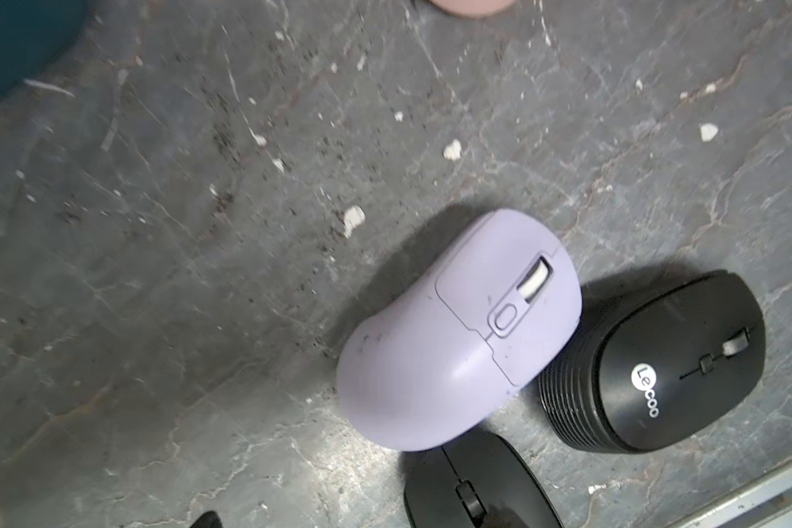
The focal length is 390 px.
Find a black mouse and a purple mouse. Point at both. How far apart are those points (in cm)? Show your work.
Black mouse: at (659, 362), depth ≈ 14.9 cm
Purple mouse: at (468, 336), depth ≈ 14.0 cm
Gap across the image ≈ 7.7 cm
Depth gap = 14.9 − 14.0 = 0.9 cm
Distance = √(gap across the image² + depth gap²) = √(7.7² + 0.9²) = 7.8 cm
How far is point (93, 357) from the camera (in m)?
0.174
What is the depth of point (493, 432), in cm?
18.2
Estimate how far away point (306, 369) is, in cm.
17.7
